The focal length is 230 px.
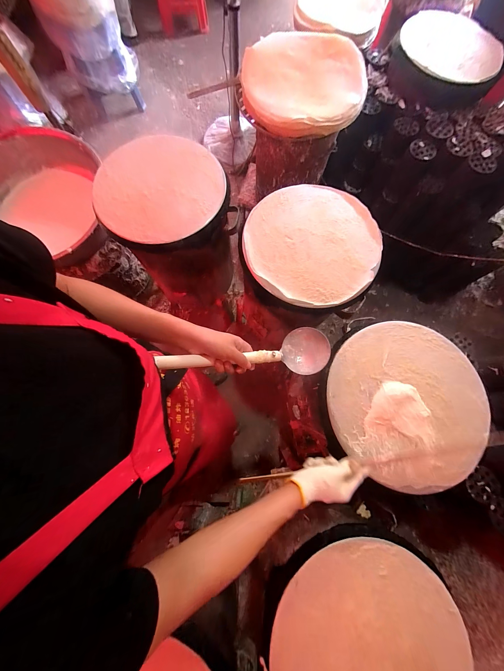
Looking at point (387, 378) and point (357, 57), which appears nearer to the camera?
point (387, 378)

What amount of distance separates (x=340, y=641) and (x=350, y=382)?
1.541 feet

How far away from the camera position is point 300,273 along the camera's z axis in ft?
1.96

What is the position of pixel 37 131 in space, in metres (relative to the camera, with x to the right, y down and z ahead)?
(-0.766, -0.729, 0.813)

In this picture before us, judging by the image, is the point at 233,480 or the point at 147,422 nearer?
the point at 147,422

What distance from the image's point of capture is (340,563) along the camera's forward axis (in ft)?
1.49

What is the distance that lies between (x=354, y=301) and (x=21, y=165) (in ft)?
4.27

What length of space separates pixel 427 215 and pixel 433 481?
1.07m

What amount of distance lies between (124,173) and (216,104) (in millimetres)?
1753

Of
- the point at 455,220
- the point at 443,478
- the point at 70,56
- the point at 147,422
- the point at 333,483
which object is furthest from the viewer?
the point at 70,56

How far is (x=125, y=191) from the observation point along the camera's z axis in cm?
64.0

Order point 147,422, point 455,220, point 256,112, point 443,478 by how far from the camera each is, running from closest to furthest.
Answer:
point 147,422
point 443,478
point 256,112
point 455,220

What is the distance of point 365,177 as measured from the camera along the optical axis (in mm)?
1038

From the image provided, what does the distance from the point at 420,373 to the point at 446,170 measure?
2.789 feet

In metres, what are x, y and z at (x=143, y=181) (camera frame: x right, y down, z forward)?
(-0.308, -0.436, 0.646)

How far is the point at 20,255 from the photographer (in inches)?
9.11

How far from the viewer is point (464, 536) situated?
0.91 metres

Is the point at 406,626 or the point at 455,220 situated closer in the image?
the point at 406,626

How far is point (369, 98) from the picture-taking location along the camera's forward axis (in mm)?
916

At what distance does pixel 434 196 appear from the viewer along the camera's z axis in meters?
0.94

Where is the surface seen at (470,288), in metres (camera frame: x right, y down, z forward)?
(1.348, -0.293, 1.408)

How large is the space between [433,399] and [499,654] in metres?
0.84

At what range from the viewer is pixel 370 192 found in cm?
105.9
